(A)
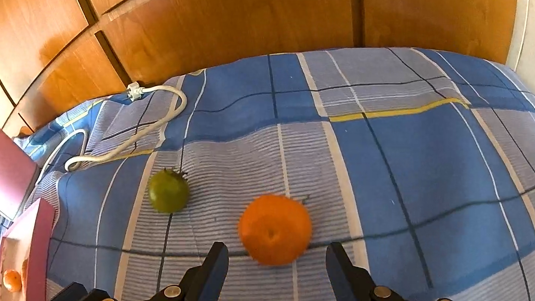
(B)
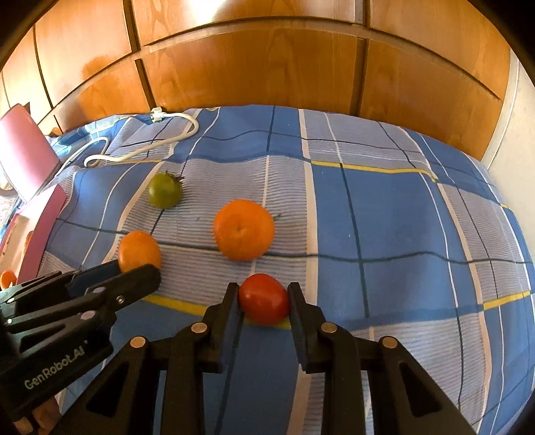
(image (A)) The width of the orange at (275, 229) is 39 millimetres.
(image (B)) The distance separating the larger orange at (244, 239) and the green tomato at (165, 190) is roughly 92 millimetres.
